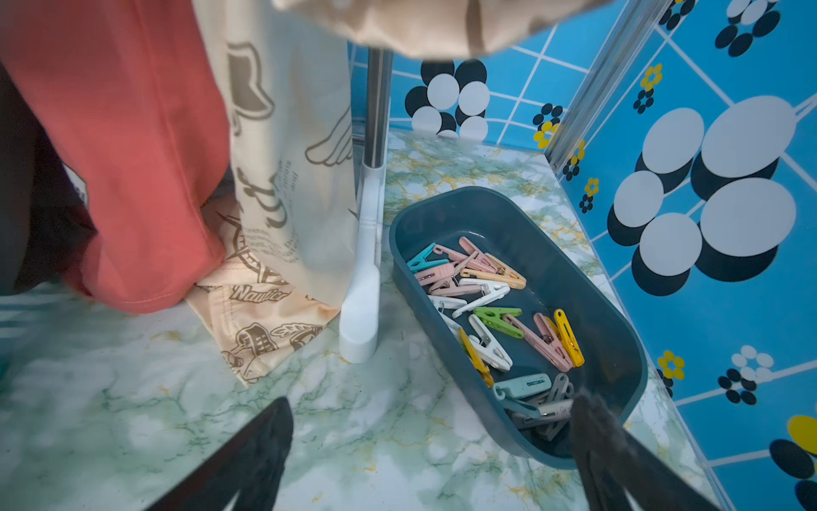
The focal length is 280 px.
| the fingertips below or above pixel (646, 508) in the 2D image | above |
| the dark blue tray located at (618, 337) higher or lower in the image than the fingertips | higher |
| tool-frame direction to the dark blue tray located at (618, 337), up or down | down |
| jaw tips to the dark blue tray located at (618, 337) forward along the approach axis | 14.9 cm |
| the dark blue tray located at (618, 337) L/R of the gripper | right |
